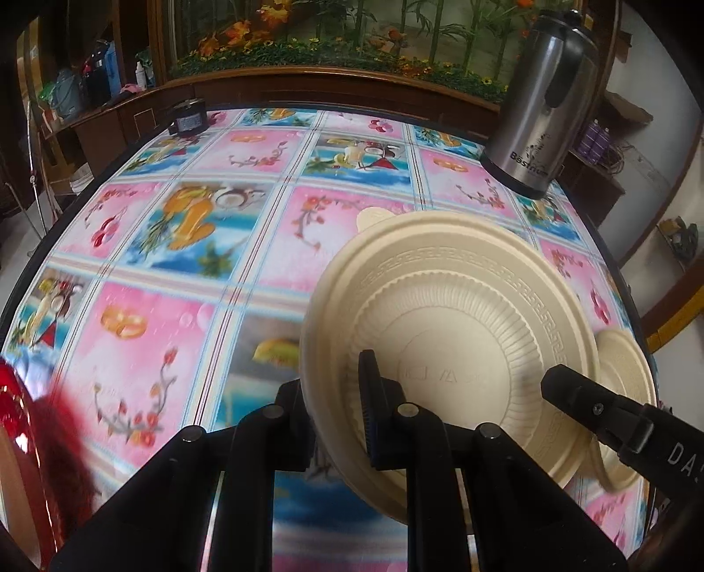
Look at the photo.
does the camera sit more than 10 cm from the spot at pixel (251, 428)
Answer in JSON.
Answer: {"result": false}
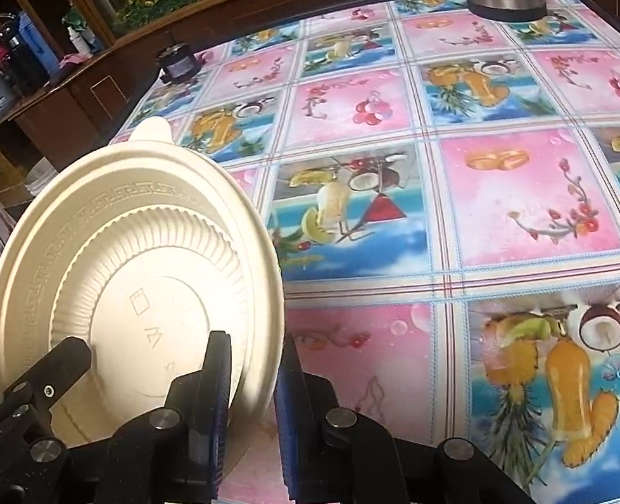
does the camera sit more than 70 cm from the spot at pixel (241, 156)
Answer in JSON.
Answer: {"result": false}
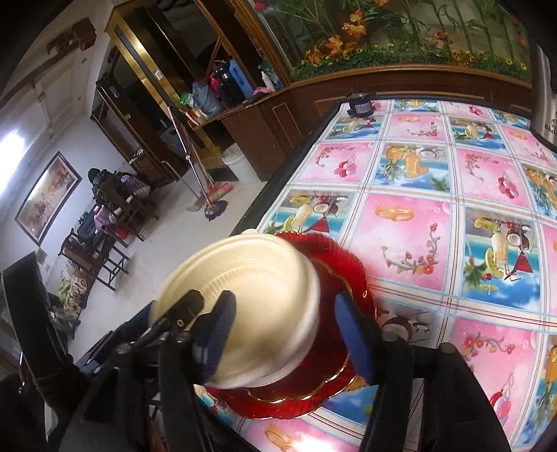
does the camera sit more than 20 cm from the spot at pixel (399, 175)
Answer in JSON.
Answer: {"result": true}
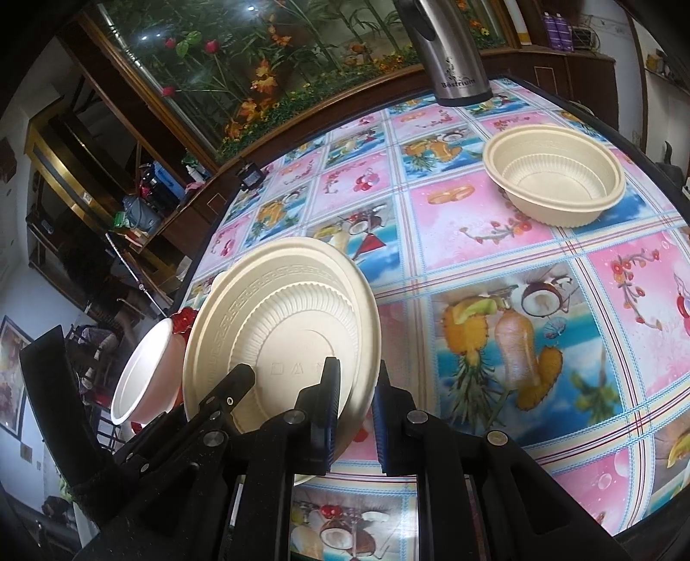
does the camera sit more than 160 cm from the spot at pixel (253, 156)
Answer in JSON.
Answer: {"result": false}
